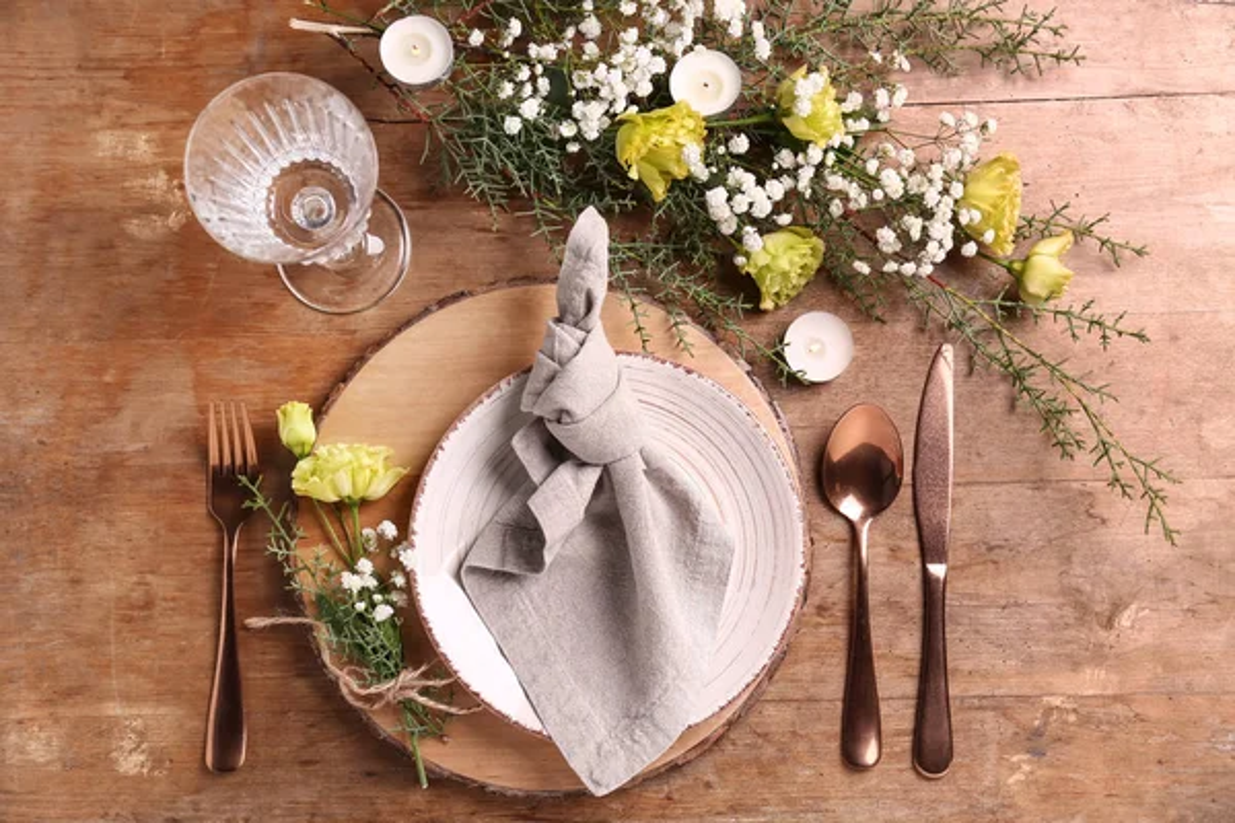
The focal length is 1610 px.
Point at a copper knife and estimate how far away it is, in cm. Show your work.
Pixel: (935, 562)
Endpoints: (931, 776), (943, 344)
Span in the image = √((943 - 931)² + (776 - 344)²) = 432 px
Real span ≈ 23.0 cm
Distance = focal length · real span / span in the image = 1610 · 23.0 / 432 = 85.7 cm
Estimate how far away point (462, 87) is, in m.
0.853
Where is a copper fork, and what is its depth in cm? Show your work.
Pixel: (231, 523)
Endpoints: (223, 770), (231, 404)
Span in the image = √((231 - 223)² + (770 - 404)²) = 366 px
Real span ≈ 19.3 cm
Distance = focal length · real span / span in the image = 1610 · 19.3 / 366 = 84.9 cm
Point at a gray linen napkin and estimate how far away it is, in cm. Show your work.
Pixel: (600, 550)
Endpoints: (575, 225), (620, 784)
Span in the image = √((620 - 575)² + (784 - 225)²) = 561 px
Real span ≈ 28.1 cm
Distance = focal length · real span / span in the image = 1610 · 28.1 / 561 = 80.6 cm
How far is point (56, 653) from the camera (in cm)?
85.5
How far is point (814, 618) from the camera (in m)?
0.856
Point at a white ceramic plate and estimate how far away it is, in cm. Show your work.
Pixel: (696, 449)
Endpoints: (412, 544), (799, 511)
Span in the image = √((799 - 412)² + (544 - 511)²) = 388 px
Real span ≈ 19.8 cm
Distance = focal length · real span / span in the image = 1610 · 19.8 / 388 = 82.2 cm
